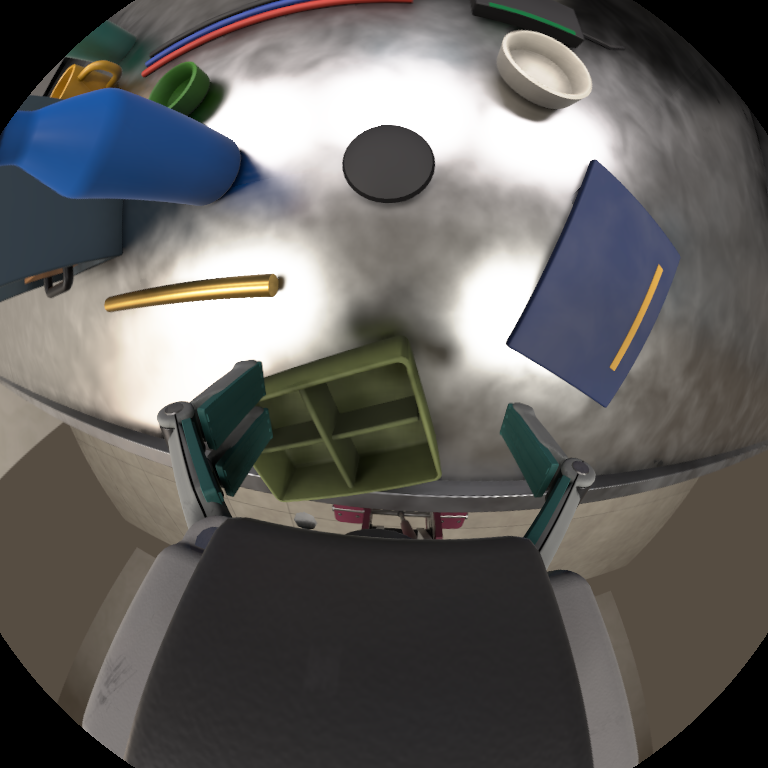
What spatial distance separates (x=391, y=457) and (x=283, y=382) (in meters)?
0.099

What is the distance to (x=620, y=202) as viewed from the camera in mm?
113

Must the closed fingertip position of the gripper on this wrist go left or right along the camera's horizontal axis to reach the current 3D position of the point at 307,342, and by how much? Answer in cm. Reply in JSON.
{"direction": "left", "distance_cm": 5.4}

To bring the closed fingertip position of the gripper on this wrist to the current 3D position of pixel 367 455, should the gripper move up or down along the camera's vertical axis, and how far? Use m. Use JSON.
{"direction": "down", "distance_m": 0.045}

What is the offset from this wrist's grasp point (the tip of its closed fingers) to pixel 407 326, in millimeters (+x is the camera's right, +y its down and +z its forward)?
(15, -50, 44)

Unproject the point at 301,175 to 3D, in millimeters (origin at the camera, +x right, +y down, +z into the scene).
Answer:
(-53, -133, 135)

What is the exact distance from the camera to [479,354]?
0.593 feet

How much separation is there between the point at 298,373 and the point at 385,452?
93mm

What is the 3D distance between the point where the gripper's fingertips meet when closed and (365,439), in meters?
0.088

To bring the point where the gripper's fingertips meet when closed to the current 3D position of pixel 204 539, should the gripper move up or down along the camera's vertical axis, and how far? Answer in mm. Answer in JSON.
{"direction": "down", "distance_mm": 16}

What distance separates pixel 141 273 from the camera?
0.163 meters

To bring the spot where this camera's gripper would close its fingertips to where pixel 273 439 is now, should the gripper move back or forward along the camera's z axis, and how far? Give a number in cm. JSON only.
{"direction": "forward", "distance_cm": 6.3}

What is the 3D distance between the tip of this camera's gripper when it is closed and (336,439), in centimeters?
5.9

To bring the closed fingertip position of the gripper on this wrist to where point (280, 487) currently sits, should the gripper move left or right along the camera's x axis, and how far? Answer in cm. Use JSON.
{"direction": "left", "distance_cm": 8.4}

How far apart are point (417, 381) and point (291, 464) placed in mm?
144

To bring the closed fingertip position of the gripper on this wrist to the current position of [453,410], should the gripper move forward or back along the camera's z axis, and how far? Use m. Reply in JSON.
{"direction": "forward", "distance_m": 0.068}

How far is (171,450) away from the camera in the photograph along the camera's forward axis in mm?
66

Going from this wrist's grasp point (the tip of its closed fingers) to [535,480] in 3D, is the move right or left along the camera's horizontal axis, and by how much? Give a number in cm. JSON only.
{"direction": "right", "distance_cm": 6.0}

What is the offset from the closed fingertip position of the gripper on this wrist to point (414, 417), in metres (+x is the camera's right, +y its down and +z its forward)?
(0.018, 0.007, 0.033)

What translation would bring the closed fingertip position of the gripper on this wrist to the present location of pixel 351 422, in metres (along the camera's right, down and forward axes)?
(-0.023, 0.013, 0.051)
